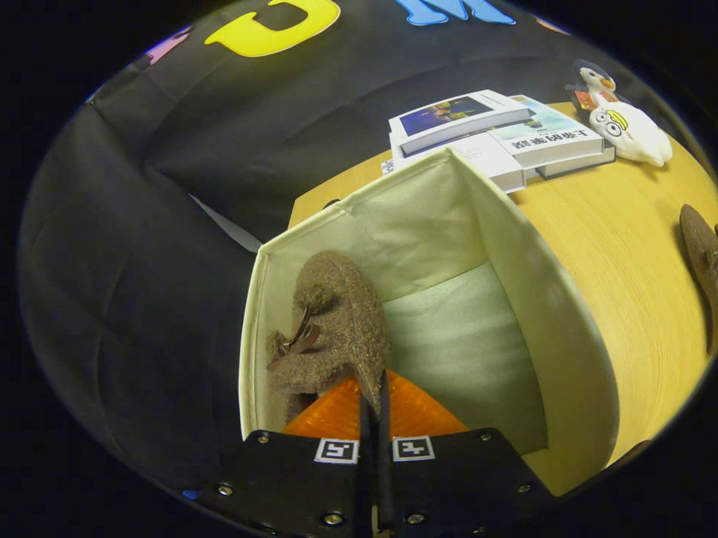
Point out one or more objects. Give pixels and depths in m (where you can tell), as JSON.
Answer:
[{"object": "plush toy", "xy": [626, 127]}, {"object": "fuzzy brown shoe", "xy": [330, 329]}, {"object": "open cream storage box", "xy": [562, 314], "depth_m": 0.080}, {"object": "wooden table", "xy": [622, 246]}]

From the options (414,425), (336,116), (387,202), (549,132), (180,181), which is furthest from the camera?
(180,181)

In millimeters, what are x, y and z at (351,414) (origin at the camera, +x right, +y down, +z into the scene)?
(-4, 72, 89)

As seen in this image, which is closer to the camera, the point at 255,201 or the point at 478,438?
the point at 478,438

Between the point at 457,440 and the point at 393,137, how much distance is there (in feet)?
1.44

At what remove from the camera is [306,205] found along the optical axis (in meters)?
0.61

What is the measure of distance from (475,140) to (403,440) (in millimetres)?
382

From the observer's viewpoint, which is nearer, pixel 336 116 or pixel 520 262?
pixel 520 262

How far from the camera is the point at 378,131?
0.55m

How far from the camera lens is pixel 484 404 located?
0.18m

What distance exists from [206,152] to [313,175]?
0.36m

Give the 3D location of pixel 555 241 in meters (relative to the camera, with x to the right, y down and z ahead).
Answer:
(0.229, -0.040, 0.220)

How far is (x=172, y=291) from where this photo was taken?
54.0 centimetres

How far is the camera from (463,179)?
15.2 centimetres

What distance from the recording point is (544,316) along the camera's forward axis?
10.8 cm

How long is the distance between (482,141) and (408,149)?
11.4cm

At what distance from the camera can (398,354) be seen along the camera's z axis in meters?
0.26

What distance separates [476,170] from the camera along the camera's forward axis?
0.12 meters
